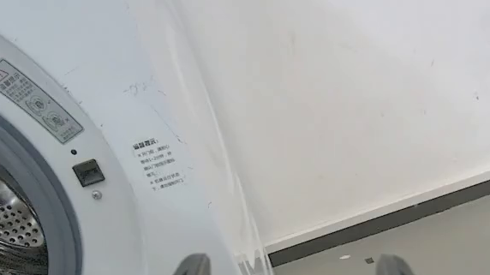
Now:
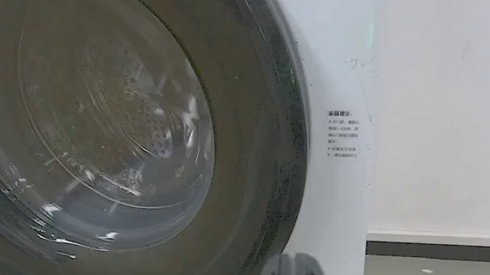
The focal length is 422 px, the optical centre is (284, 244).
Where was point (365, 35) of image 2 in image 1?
[131, 57]
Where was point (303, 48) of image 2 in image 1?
[75, 91]
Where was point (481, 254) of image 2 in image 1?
[387, 222]
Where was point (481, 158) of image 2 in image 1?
[349, 134]
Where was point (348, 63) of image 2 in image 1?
[128, 91]
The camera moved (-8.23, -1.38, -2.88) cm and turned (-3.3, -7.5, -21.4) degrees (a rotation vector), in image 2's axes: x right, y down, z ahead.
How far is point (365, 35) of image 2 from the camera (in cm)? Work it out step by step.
Same point in image 1: (131, 57)
Lens distortion: small
With the camera's turn undone = (131, 57) rotated by (3.3, 7.5, 21.4) degrees = (268, 0)
Disparity in x = 268 - 365 = -97 px
Pixels from centre = 268 - 284 = -16 px
Depth = (focal length * move right - pixels from centre * move ahead) / disparity = (422 * (-8.23) - (-16) * (-2.88)) / (-97) = (-3473.06 - 46.08) / (-97) = -3519.14 / (-97) = 36.3 cm
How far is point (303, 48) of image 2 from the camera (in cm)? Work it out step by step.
Same point in image 1: (75, 91)
Lens distortion: small
With the camera's turn undone = (75, 91) rotated by (3.3, 7.5, 21.4) degrees = (206, 16)
Disparity in x = 206 - 303 = -97 px
Pixels from centre = 206 - 284 = -78 px
Depth = (focal length * move right - pixels from centre * move ahead) / disparity = (422 * (-8.23) - (-78) * (-2.88)) / (-97) = (-3473.06 - 224.64) / (-97) = -3697.7 / (-97) = 38.1 cm
